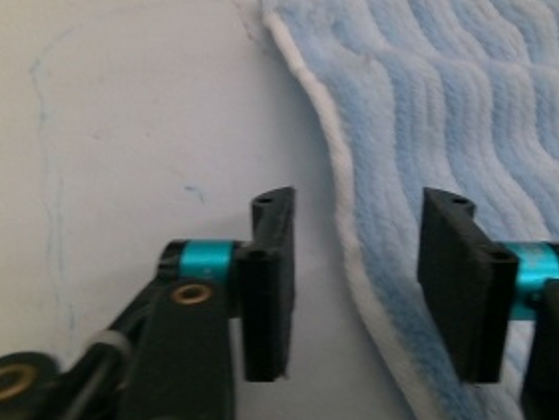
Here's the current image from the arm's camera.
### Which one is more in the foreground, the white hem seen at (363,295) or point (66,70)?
The white hem seen at (363,295)

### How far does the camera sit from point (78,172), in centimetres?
About 12.5 centimetres

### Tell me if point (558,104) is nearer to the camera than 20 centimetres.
Yes

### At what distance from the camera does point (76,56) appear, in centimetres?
About 14.8 centimetres

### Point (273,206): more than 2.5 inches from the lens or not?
Yes

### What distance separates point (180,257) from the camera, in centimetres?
About 8.0 centimetres

